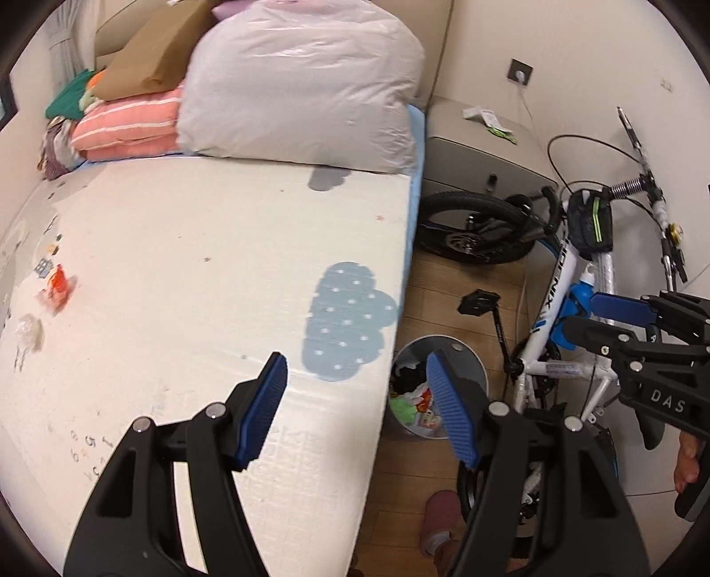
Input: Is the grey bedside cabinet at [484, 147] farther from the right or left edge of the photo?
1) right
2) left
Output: 2
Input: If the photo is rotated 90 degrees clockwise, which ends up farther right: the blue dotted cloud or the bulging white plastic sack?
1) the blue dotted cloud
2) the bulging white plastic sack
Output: 2
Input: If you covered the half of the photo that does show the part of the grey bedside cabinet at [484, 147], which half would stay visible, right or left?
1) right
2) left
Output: 2
